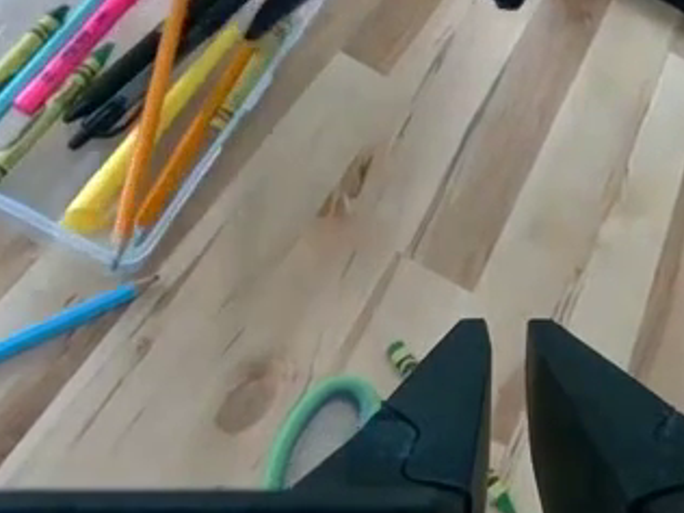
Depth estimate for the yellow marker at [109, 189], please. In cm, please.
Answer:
32.8 centimeters.
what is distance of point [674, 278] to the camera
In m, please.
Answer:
0.374 meters.
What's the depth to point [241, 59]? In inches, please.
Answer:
14.9 inches.
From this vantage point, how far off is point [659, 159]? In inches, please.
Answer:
16.4 inches.
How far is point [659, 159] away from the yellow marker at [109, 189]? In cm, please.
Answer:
31.5 centimeters.
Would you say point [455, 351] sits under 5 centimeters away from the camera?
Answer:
No.
